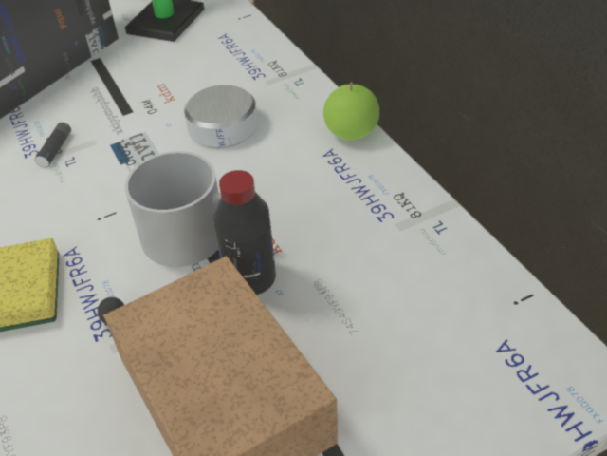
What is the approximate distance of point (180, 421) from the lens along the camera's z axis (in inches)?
19.86

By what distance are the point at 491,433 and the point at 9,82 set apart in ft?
2.29

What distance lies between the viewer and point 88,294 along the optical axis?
2.221 ft

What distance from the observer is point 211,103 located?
83.0 centimetres

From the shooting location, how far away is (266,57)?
95.8 cm

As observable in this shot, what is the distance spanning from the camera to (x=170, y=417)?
19.96 inches

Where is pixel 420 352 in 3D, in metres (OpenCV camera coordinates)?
(0.100, 0.107, 0.617)

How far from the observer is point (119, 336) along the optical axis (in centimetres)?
55.9

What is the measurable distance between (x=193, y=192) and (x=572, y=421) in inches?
16.25

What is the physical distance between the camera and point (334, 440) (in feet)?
1.81

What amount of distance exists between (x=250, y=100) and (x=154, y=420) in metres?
0.40

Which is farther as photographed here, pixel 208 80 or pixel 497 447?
pixel 208 80

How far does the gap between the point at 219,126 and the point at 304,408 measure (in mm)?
392

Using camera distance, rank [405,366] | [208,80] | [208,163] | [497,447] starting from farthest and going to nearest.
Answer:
[208,80] → [208,163] → [405,366] → [497,447]

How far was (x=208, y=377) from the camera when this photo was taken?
52.9 centimetres

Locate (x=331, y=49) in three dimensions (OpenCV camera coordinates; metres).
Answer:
(0.054, -0.346, 1.385)

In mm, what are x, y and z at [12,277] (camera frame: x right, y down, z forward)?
(-277, 47, 664)

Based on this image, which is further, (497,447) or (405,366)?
(405,366)

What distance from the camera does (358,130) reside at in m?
0.79

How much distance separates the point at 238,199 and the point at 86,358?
0.20m

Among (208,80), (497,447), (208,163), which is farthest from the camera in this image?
(208,80)

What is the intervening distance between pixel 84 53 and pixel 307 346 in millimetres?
574
